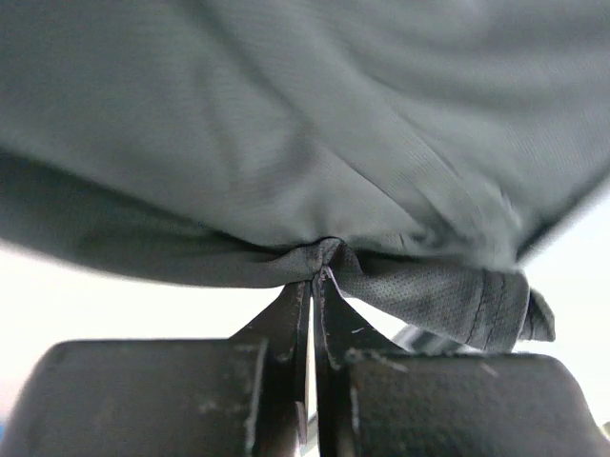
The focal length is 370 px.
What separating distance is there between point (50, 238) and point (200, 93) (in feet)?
0.213

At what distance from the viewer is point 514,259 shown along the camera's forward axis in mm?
205

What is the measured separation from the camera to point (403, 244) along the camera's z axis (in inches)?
6.59

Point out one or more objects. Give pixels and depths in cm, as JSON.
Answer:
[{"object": "shirt", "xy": [286, 143], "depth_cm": 12.3}]

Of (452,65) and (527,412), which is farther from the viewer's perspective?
(452,65)

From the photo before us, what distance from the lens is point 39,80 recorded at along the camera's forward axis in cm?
8.8

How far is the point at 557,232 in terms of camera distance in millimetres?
193

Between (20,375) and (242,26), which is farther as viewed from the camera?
(20,375)

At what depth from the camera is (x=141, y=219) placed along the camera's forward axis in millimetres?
125

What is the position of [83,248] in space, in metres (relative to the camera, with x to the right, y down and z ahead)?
(-0.073, 0.006, 0.119)

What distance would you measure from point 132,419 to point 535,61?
0.152 meters

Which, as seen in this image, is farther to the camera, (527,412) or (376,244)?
(376,244)

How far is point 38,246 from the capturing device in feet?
0.372

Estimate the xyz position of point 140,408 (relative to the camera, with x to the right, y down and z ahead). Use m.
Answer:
(-0.014, 0.015, 0.031)

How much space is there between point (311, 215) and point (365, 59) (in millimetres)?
57

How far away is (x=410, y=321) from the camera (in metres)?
0.164

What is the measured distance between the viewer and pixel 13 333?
0.134 m

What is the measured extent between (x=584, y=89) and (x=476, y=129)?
41mm
